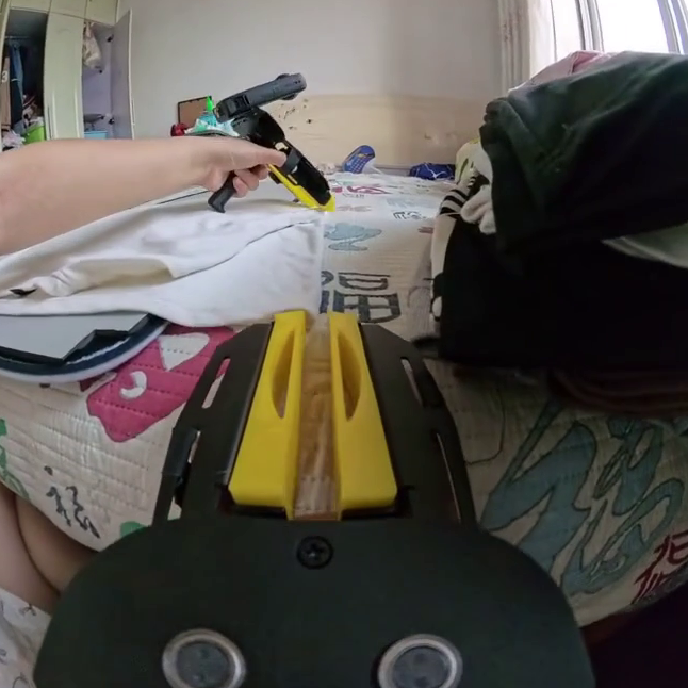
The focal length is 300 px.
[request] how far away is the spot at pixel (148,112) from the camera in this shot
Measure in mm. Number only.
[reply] 2294
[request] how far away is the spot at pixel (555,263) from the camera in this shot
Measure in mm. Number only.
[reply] 129
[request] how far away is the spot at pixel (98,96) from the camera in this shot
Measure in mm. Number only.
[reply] 1972
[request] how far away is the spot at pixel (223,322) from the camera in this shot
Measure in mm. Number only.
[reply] 254
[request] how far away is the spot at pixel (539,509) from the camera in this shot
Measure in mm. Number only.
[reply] 159
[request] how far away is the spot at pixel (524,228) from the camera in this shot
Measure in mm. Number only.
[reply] 130
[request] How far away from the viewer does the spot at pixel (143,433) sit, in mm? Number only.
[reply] 178
